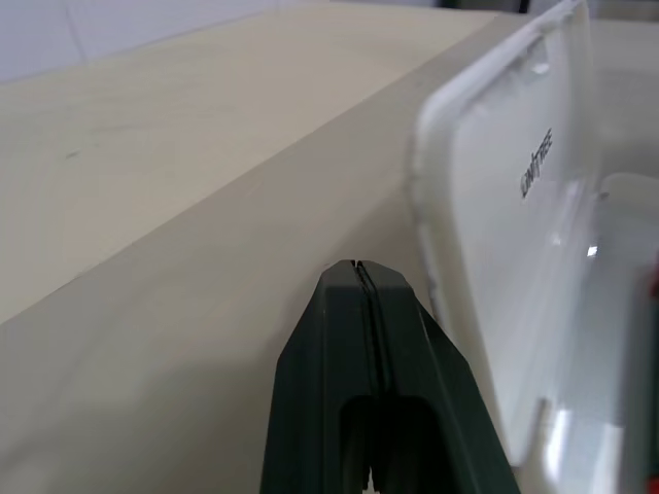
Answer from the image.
the surface at [634, 466] → the surface at [143, 252] length - 192 mm
range offset the surface at [143, 252] behind the surface at [634, 466] - 82 mm
the surface at [568, 235] camera distance - 154 mm
distance between the surface at [457, 269] and the surface at [568, 235] - 105 mm
more distant: the surface at [98, 122] or the surface at [300, 330] - the surface at [98, 122]
camera range to the surface at [467, 261] - 75 mm
the surface at [457, 269] depth estimate - 74 mm
